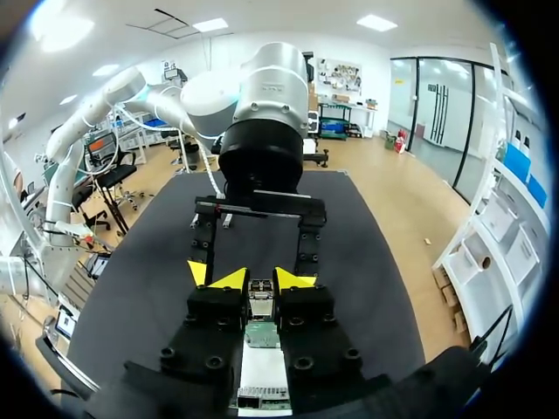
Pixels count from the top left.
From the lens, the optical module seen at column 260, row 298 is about 4 in away.
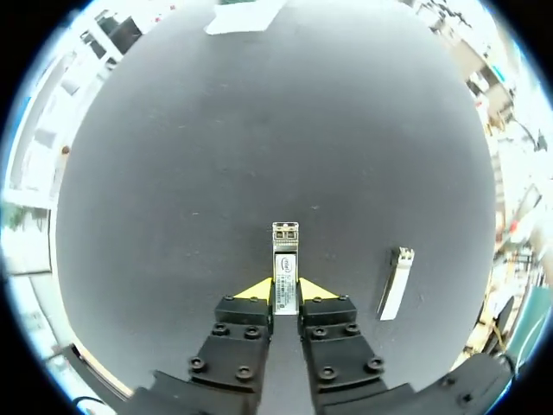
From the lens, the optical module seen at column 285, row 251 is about 4 in away.
